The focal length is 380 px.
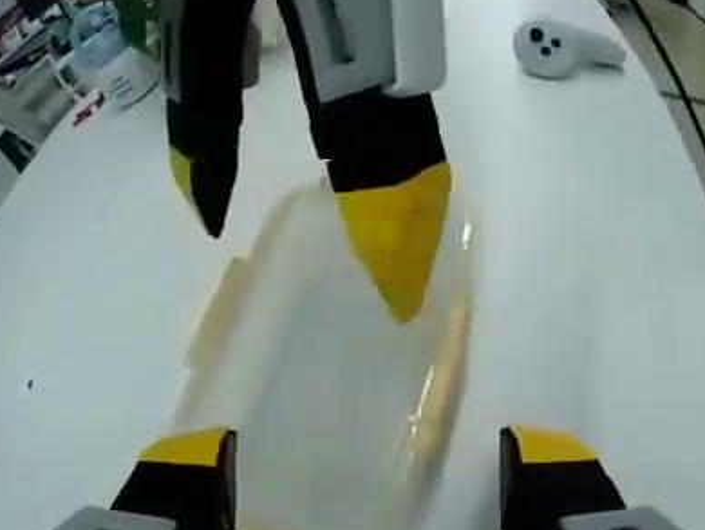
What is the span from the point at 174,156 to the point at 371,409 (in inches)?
6.54

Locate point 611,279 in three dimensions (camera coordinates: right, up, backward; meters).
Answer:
(0.163, -0.010, -0.202)

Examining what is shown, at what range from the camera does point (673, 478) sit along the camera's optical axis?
127 mm

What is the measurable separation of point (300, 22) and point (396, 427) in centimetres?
19.1

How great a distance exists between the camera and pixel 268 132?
37.7 cm

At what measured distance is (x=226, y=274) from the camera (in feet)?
0.937

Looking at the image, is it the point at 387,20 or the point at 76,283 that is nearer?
the point at 387,20

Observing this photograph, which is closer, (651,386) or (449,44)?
(651,386)

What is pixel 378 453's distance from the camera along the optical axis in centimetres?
18.9

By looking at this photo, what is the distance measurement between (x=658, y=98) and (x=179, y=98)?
0.424 meters

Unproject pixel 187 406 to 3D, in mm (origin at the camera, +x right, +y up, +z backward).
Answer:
(-115, -96, -233)

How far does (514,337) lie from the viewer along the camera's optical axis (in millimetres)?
203

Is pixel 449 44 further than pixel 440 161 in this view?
Yes

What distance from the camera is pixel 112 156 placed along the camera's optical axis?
0.479 meters

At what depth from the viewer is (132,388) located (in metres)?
0.251

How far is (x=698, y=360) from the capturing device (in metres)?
0.154

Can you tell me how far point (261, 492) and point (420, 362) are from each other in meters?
0.123
